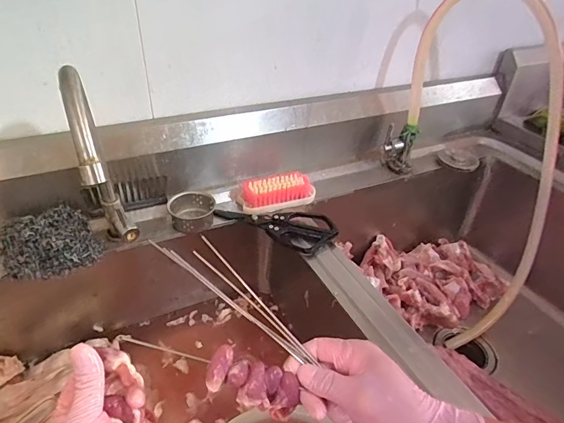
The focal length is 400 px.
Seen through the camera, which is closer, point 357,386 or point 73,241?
point 357,386

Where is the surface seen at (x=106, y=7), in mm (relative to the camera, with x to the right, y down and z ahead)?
(-236, -273, 527)

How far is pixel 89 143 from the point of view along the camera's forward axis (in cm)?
35.2

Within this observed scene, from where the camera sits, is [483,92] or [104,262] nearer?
[104,262]

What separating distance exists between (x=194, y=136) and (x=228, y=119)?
6.7cm

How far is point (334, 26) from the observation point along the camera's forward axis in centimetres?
72.4

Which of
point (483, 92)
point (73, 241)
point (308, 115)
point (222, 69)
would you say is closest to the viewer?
point (73, 241)

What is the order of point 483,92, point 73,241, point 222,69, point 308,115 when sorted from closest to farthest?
point 73,241
point 222,69
point 308,115
point 483,92

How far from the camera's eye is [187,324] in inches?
27.98

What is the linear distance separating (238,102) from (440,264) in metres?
0.583

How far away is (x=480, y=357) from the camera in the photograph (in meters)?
0.819

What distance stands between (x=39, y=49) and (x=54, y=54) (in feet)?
0.059

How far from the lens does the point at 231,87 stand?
687 mm

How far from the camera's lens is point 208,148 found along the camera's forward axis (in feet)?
2.227

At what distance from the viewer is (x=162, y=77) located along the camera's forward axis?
615 mm

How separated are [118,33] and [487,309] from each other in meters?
0.907

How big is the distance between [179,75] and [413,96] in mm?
429

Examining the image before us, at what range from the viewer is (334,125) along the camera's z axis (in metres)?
0.771

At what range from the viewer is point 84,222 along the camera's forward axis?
1.938 ft

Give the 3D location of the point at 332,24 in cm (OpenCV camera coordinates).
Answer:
(9.1, -33.8, 71.9)

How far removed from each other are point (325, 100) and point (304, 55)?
0.090 m

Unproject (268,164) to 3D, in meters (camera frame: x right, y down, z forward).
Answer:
(-0.026, -0.092, 0.766)
